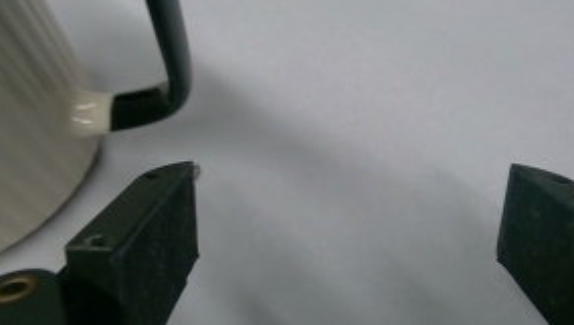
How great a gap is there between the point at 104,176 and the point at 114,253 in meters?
0.09

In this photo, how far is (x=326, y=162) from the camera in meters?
0.14

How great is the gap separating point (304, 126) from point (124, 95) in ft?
0.19

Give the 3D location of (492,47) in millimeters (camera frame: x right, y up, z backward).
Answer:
(80, 45, -167)

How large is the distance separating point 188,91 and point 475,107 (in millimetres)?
99

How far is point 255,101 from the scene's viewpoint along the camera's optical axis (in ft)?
0.52

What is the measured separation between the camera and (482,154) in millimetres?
143

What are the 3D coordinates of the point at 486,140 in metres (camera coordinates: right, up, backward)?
(0.067, 0.008, -0.145)

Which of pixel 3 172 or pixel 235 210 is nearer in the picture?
pixel 3 172

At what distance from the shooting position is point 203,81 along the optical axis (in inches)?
6.41

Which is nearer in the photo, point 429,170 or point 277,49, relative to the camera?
point 429,170

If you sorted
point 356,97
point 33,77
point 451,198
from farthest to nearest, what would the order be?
1. point 356,97
2. point 451,198
3. point 33,77

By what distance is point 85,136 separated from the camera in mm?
126

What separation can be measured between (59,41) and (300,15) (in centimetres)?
9.3

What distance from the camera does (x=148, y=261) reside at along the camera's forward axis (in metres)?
0.07

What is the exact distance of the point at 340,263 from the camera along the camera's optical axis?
12.6 centimetres

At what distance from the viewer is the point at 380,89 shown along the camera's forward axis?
0.16m

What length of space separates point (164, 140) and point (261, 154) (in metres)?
0.03

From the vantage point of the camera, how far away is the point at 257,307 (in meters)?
0.12

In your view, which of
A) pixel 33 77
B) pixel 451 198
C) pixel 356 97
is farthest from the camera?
pixel 356 97

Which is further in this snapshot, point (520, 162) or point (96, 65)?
point (96, 65)

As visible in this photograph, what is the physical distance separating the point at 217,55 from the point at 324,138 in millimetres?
56

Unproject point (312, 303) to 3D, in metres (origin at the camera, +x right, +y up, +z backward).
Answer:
(0.007, -0.039, -0.120)
